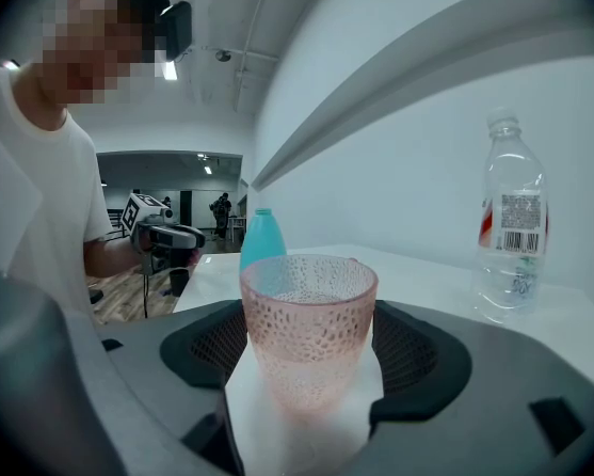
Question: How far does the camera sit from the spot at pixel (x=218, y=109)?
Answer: 275.2 centimeters.

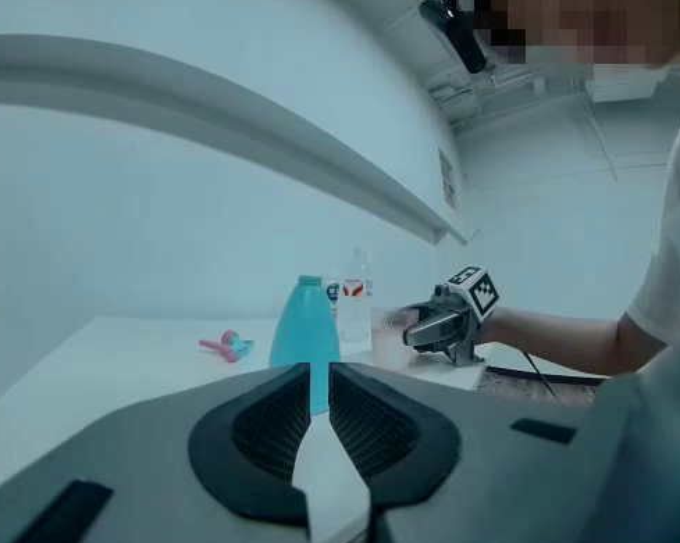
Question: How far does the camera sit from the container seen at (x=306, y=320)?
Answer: 20.9 centimeters.

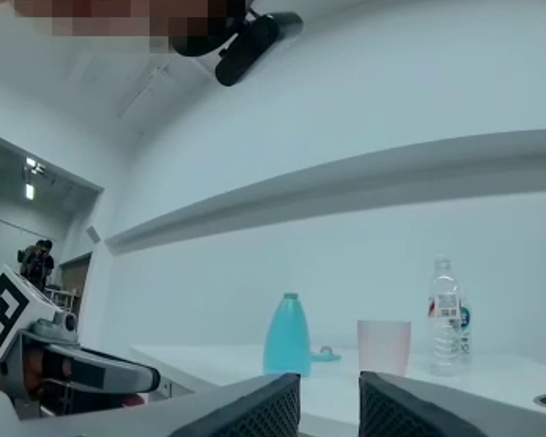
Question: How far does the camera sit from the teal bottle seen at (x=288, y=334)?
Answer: 36.2 centimeters.

